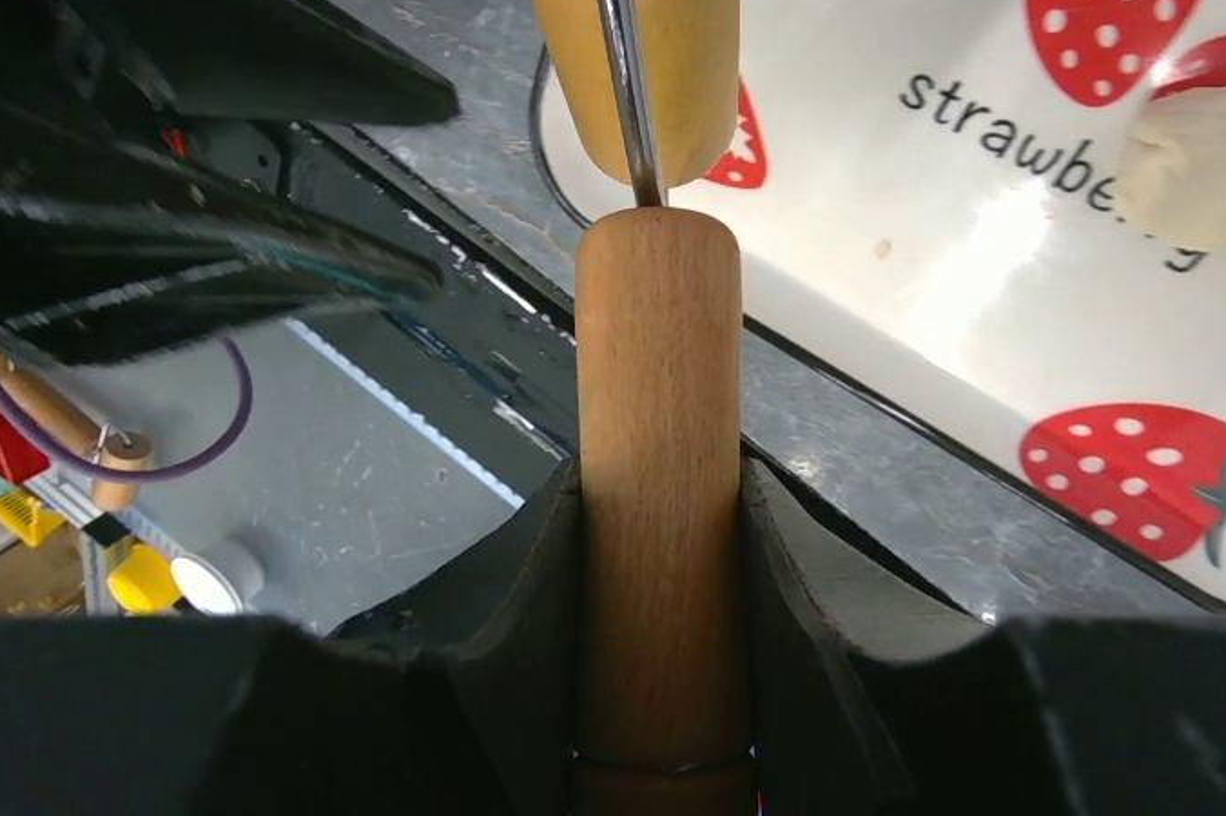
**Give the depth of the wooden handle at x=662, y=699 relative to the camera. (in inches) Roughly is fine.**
Looks like 4 inches.

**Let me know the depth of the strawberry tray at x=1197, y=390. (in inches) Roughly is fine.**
It's about 10 inches away.

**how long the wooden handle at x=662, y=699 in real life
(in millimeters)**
Best guess, 82 millimeters.

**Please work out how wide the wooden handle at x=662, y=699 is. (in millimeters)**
24 millimeters wide.

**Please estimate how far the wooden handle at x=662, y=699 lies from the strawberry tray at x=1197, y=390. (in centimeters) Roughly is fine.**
That's roughly 24 centimeters.

